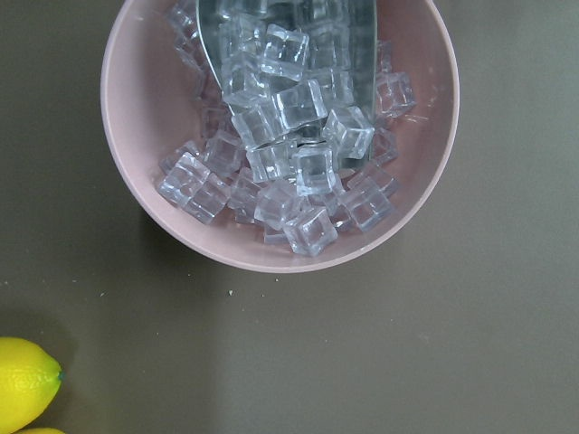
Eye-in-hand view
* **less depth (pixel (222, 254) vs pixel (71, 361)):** pixel (222, 254)
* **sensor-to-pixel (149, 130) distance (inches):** 10.7
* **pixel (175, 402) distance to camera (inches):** 13.0
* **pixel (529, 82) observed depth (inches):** 13.3
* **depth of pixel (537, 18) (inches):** 13.3
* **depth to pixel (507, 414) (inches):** 13.5
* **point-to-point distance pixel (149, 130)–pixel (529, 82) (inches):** 11.7
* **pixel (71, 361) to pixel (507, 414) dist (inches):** 13.9
